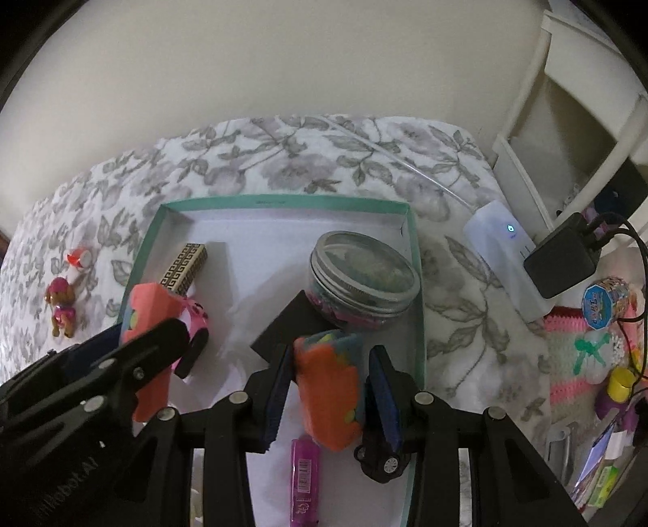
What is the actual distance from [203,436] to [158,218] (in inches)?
8.19

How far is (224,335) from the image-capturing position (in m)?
0.174

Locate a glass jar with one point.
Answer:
(362, 279)

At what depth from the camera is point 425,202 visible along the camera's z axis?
226mm

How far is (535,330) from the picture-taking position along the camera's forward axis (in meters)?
0.174

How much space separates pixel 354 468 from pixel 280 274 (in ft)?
0.509

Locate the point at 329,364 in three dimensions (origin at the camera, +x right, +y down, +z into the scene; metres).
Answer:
(0.000, 0.040, 0.122)

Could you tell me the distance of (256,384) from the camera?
8.9 centimetres

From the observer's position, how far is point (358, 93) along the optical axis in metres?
0.274

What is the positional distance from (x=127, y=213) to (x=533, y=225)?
53.9 cm

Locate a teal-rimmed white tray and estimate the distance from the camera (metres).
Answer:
(283, 199), 0.195 metres

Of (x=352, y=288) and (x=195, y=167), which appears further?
(x=195, y=167)

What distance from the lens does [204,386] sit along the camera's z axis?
158 millimetres

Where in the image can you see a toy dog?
[60,304]

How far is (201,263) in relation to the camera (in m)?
0.188

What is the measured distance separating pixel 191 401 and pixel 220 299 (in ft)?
0.277

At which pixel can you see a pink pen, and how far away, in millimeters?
(305,478), 125 millimeters

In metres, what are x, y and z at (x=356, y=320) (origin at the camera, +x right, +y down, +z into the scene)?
(0.016, 0.020, 0.141)

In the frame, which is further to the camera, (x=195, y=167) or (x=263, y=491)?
(x=195, y=167)

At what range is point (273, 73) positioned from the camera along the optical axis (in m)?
0.244

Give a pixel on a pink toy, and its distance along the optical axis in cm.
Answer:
[194,324], 15.9 cm

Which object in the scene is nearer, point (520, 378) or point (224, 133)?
point (520, 378)

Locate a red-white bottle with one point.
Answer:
(79,257)
